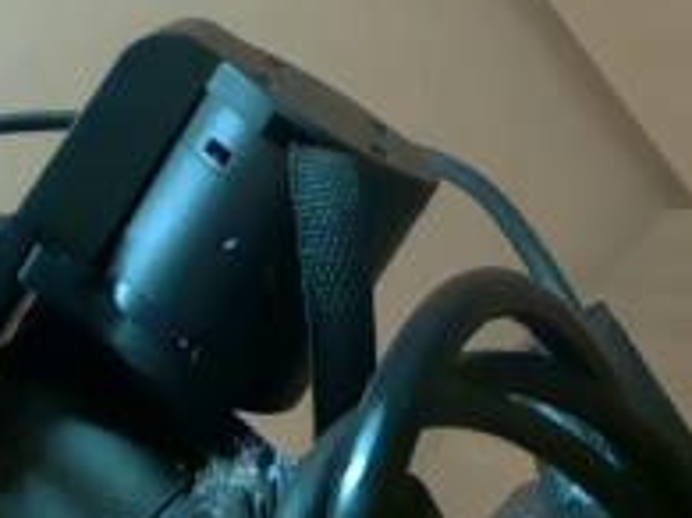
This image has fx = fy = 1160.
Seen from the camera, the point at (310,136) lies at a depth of 21.9 centimeters.
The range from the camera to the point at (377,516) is 8.3 centimeters.
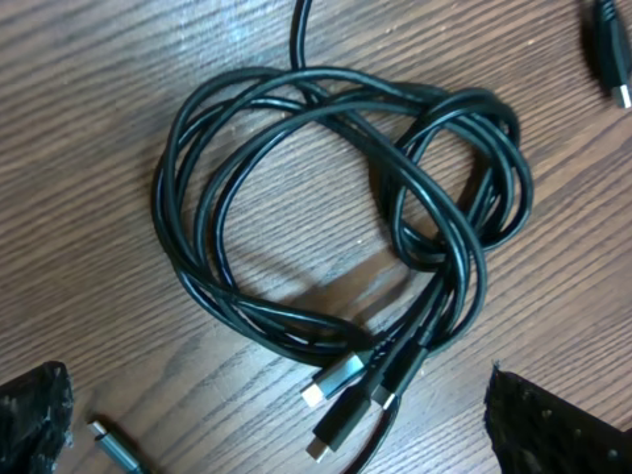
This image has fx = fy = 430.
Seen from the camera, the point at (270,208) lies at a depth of 17.7 centimeters.
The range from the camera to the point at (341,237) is 19.0 centimeters.
